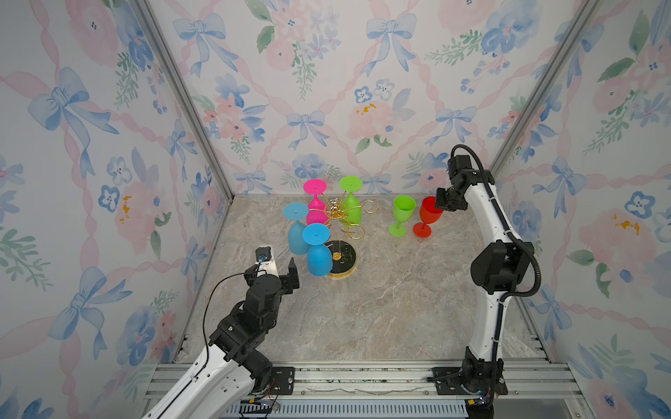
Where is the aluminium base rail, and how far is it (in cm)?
(369, 389), 74.7 cm
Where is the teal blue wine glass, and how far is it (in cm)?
(296, 212), 77.3 cm
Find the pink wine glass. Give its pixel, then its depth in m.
(317, 212), 0.775 m
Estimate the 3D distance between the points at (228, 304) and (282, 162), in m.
0.607
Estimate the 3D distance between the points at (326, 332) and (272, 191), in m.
0.714
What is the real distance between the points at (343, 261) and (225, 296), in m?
0.440
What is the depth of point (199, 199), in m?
1.023
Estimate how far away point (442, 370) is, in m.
0.776
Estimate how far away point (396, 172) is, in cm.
117.1
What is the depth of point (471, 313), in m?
0.889
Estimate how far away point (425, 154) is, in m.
1.103
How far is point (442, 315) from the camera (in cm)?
88.6
